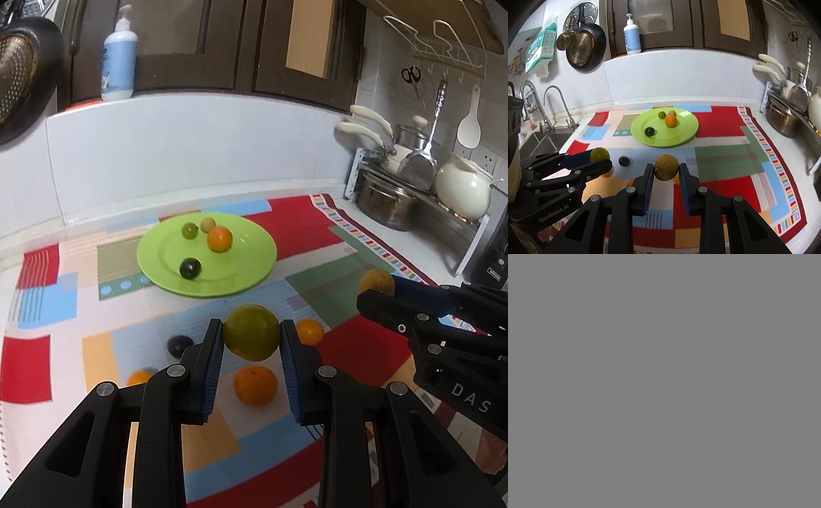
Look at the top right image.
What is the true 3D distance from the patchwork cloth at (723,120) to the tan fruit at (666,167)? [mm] 375 millimeters
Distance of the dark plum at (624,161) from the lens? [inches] 10.7 inches
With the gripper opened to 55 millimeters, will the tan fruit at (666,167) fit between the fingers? yes
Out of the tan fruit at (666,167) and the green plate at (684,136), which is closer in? the tan fruit
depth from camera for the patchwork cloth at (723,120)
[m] 0.409 meters
